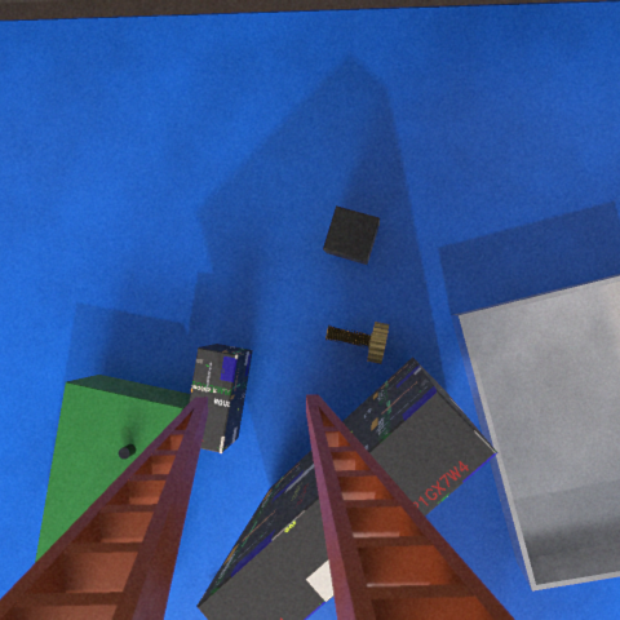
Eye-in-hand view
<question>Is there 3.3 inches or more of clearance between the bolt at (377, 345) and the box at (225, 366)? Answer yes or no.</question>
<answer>no</answer>
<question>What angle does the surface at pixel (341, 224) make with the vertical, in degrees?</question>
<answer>around 90°</answer>
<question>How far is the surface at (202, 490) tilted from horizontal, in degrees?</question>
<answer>around 0°</answer>
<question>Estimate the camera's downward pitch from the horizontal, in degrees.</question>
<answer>around 83°</answer>
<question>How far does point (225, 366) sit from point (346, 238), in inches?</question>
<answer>around 3.9 inches</answer>
